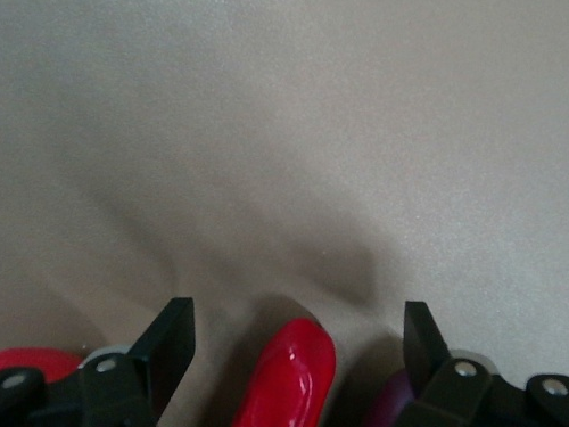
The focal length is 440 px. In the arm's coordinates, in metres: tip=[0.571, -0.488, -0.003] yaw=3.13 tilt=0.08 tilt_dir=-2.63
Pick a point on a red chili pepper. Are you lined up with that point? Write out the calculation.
Red chili pepper: pixel (290, 377)
Spot straight below the gripper: (299, 333)
Gap right in the picture ≈ -0.003 m
Gap up in the picture ≈ 0.000 m
Picture right, in the arm's axes = (cos(yaw), sin(yaw)) = (cos(3.13), sin(3.13)) = (-1.000, 0.012)
Picture up, in the arm's axes = (-sin(yaw), cos(yaw)) = (-0.012, -1.000)
Move = gap right · picture right + gap up · picture up = -0.003 · (-1.000, 0.012) + 0.000 · (-0.012, -1.000) = (0.003, 0.000) m
Goal = tip + move = (0.571, -0.488) + (0.003, 0.000) = (0.574, -0.488) m
Length of the move = √(0.003² + 0.000²) = 0.003 m
Lined up (within 0.02 m)? 0.003 < 0.02, so yes
